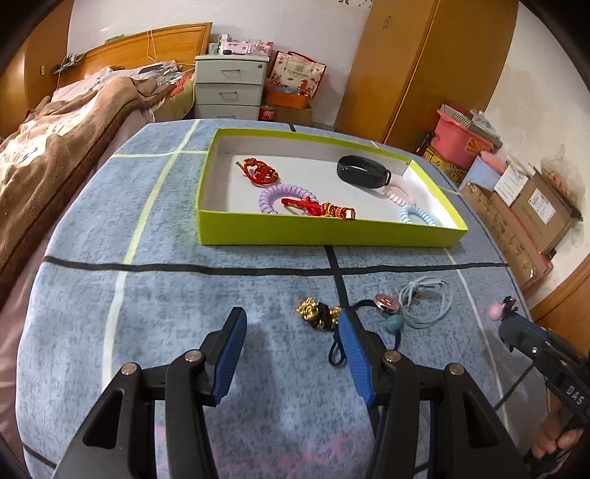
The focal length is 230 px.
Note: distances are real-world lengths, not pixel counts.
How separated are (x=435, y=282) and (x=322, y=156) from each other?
20.0cm

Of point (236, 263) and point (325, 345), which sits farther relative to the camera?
point (236, 263)

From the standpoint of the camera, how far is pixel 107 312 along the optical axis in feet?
0.35

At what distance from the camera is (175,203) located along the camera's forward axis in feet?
0.58

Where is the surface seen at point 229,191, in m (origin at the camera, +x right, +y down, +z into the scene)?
(-0.058, -0.058, 0.200)

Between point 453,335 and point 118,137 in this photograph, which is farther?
point 118,137

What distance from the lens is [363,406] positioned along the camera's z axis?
0.352 ft

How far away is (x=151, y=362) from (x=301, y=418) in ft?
0.29

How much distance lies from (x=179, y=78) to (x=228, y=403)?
148.4cm

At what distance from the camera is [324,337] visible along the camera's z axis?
134mm

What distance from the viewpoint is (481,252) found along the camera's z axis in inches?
9.42

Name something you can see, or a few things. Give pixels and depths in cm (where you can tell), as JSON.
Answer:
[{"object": "green tray", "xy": [324, 230], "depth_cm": 16.4}, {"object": "gold-charmed tie", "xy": [317, 313]}]

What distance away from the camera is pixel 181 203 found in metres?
0.18

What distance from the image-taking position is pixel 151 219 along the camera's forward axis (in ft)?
0.53

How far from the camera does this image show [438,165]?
86.1cm

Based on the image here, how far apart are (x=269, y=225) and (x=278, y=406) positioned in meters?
0.11

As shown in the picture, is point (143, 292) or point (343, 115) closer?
point (143, 292)

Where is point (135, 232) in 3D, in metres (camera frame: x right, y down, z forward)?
(-0.124, -0.017, 0.150)
